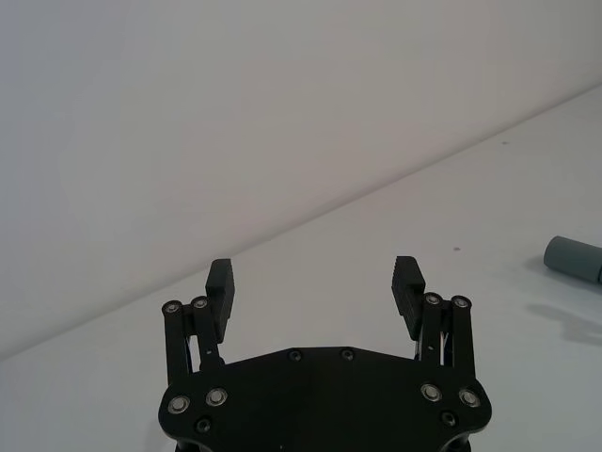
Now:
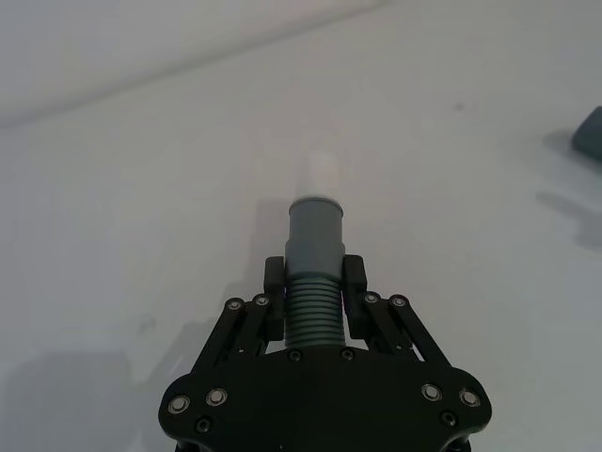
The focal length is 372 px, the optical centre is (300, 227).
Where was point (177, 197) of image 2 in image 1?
[254, 336]
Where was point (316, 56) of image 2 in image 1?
[342, 226]
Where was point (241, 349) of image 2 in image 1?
on the gripper
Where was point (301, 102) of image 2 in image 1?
[335, 259]
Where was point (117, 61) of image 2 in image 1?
[204, 247]
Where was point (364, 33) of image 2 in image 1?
[374, 204]
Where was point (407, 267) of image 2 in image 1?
hidden
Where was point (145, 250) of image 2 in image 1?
hidden
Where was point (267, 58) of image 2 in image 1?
[307, 231]
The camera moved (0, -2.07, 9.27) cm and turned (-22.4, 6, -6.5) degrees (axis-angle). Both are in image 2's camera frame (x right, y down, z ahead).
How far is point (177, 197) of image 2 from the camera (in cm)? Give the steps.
Same point in image 1: (254, 336)
Lens distortion: small
With the camera's turn undone = (254, 336) rotated by (22.4, -6, 6.5) degrees = (212, 180)
Shift in x = 212 − 177 = 35 px
Pixels from centre = 212 − 300 = -88 px
Depth = (focal length × move right − pixels from centre × move ahead) ÷ shift = (372 × 0 − (-88) × 9.27) ÷ 35 = (0 − (-815.76)) ÷ 35 = 815.76 ÷ 35 = 23.3 cm
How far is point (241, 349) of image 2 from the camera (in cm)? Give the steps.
Same point in image 1: it moves with the camera, so can't triangulate
Depth by eye ≈ 12.0 cm
